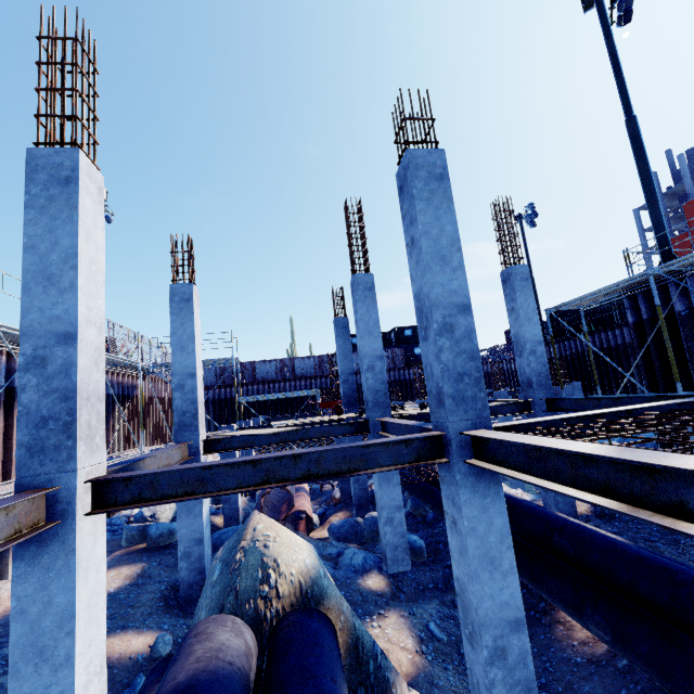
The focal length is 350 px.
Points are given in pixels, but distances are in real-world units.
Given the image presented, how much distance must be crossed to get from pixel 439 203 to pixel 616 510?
4238mm

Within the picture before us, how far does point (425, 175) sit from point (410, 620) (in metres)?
8.95

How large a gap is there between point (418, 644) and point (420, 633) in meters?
0.35

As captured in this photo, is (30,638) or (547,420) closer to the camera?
(30,638)

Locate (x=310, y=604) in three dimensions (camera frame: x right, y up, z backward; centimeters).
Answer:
(-53, -377, -509)

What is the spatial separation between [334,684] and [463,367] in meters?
3.82

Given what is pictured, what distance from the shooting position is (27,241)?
4.18 m

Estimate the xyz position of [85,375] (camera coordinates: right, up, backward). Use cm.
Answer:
(-314, -34, -416)

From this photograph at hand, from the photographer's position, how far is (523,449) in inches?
138

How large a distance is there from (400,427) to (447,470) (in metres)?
2.93

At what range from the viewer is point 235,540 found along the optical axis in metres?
6.39

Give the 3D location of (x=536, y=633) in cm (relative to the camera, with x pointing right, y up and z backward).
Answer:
(398, -603, -729)

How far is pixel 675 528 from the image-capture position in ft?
6.53

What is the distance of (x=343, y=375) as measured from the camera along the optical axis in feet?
47.7

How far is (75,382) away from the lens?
4.00 meters

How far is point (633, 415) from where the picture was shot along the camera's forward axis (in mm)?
5258

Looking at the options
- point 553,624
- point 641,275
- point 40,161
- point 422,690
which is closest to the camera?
point 40,161

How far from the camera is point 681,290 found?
33.6 ft

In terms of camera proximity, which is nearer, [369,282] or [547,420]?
[547,420]

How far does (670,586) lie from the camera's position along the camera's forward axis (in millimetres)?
4297

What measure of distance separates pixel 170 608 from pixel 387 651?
5039 millimetres

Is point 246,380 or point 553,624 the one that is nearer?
point 553,624

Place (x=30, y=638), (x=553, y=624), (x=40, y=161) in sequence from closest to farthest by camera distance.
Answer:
1. (x=30, y=638)
2. (x=40, y=161)
3. (x=553, y=624)
